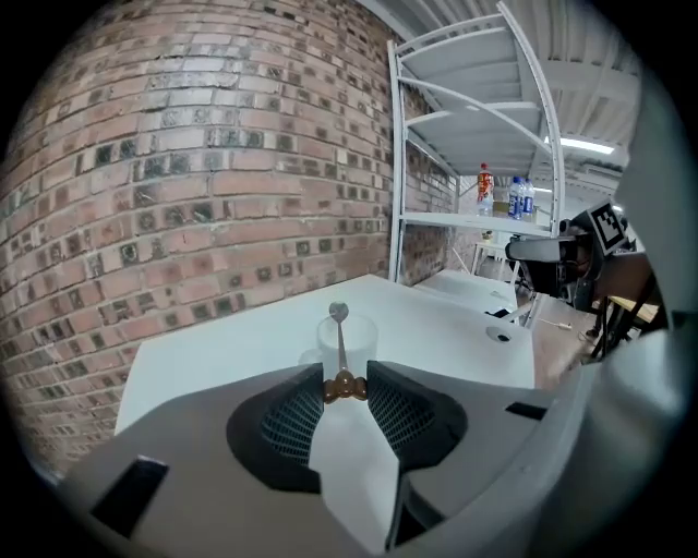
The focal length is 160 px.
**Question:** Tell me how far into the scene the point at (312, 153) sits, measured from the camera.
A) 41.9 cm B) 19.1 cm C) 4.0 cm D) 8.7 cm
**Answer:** A) 41.9 cm

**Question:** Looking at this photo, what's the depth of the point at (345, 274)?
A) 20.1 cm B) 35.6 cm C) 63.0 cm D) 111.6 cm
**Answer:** C) 63.0 cm

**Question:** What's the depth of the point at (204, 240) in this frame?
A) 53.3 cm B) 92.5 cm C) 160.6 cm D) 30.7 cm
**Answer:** D) 30.7 cm

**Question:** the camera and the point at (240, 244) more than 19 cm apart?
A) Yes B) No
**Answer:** A) Yes

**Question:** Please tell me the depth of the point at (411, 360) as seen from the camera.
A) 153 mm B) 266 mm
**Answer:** B) 266 mm

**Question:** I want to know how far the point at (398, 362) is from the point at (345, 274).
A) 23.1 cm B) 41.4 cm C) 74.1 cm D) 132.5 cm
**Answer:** B) 41.4 cm

